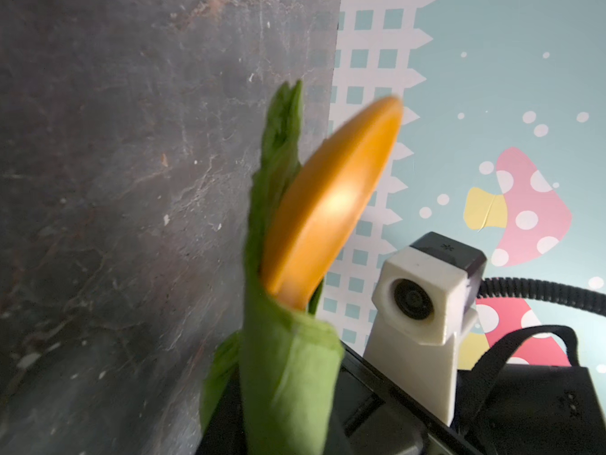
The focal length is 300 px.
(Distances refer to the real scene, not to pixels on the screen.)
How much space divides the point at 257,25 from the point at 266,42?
17 mm

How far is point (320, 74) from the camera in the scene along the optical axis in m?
0.411

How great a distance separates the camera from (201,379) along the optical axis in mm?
187

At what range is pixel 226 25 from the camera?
0.152m

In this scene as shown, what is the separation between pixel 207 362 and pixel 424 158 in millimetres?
517

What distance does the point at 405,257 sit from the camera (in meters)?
0.151

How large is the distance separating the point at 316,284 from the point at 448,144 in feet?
1.824

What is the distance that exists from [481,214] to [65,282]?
632mm

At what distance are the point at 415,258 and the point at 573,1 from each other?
0.583 metres

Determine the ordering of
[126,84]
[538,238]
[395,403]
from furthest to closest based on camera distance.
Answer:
1. [538,238]
2. [395,403]
3. [126,84]

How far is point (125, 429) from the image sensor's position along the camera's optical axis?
0.124 m

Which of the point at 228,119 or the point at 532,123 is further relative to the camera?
the point at 532,123

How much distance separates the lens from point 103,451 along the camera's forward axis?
0.373 feet

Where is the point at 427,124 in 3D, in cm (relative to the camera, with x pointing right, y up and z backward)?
(22.2, 17.5, -56.2)

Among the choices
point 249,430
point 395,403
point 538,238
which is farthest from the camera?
point 538,238

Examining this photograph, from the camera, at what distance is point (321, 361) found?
0.067 meters

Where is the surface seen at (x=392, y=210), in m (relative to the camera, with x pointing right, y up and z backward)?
(0.172, 0.033, -0.614)

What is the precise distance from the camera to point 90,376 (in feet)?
0.331

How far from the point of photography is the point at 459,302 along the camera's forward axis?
141mm

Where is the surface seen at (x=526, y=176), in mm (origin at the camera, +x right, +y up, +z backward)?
(376, 83, -551)

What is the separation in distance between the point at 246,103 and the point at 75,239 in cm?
13.7

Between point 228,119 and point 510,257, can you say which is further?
point 510,257

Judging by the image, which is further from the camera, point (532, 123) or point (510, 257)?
point (510, 257)
